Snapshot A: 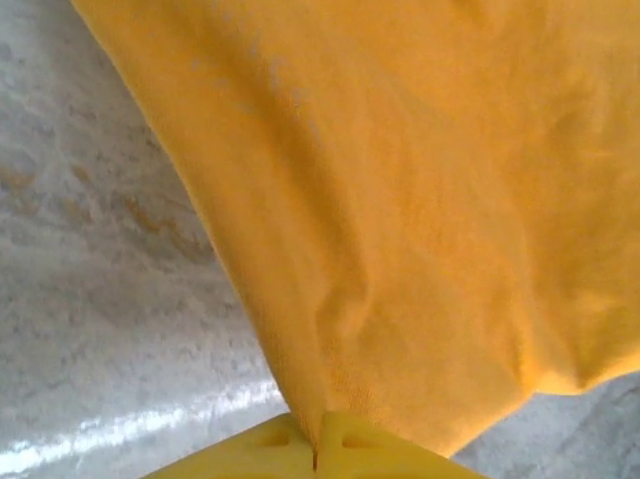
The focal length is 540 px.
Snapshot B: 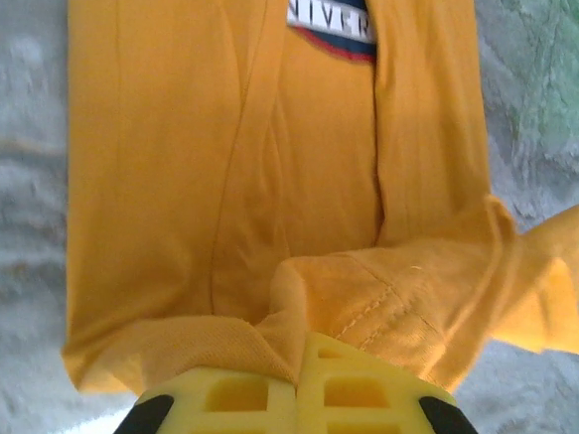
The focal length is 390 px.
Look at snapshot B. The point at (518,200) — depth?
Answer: It's 34.3 cm away.
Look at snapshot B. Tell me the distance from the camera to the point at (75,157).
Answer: The camera is 15.5 cm from the point at (75,157).
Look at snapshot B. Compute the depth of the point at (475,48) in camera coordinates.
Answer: Approximately 28.9 cm.
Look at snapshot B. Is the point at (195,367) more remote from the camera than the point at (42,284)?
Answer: no
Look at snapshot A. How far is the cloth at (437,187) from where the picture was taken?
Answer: Close to 16.5 cm.
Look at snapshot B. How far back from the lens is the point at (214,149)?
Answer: Close to 18.3 cm.
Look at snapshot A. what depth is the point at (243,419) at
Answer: The depth is 15.8 cm.
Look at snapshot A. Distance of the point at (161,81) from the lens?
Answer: Approximately 12.1 cm.
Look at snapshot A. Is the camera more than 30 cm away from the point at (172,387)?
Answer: no
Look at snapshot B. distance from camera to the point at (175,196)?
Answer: It's roughly 17.5 cm from the lens.
